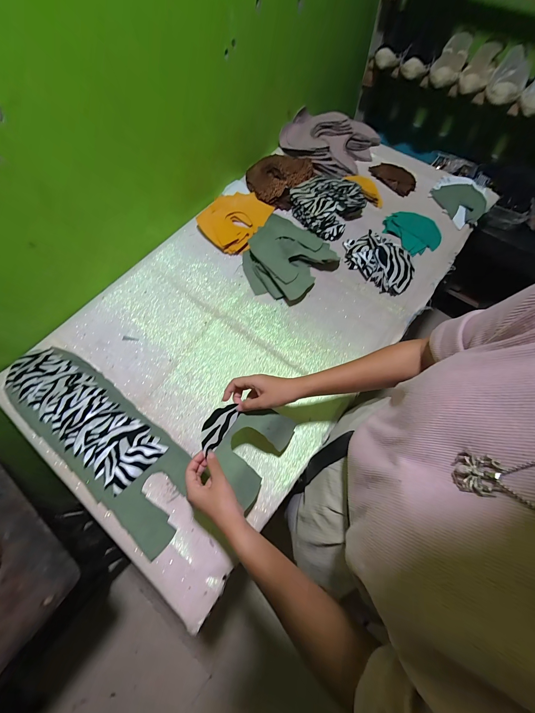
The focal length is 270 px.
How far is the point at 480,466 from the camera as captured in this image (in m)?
0.194

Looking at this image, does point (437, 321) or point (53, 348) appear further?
point (437, 321)

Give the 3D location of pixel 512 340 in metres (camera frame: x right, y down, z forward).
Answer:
(0.202, -0.013, 0.224)

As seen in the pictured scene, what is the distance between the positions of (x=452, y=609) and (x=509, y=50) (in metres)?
1.174

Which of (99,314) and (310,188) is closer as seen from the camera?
(99,314)

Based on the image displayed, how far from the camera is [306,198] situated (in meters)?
0.687

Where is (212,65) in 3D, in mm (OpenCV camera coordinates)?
(-143, -761, 709)

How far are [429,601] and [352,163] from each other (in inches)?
36.69

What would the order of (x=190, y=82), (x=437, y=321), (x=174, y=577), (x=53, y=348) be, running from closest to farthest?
1. (x=174, y=577)
2. (x=53, y=348)
3. (x=190, y=82)
4. (x=437, y=321)

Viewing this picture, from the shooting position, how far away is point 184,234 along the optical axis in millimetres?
701

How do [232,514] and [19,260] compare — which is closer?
[232,514]

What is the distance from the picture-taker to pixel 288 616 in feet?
0.962

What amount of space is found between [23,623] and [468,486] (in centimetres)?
65.0

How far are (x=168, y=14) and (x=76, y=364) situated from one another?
2.746ft

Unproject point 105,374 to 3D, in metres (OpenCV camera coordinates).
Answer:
(-0.340, 0.037, 0.569)

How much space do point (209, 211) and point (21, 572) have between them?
805 millimetres

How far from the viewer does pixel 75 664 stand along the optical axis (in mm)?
899

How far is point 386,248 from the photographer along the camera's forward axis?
63.5 cm

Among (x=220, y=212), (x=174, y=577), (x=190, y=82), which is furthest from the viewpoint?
(x=190, y=82)

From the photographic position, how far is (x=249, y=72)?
0.679 m

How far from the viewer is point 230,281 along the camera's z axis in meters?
0.660

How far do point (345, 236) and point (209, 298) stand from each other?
377mm

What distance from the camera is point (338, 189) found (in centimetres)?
69.4
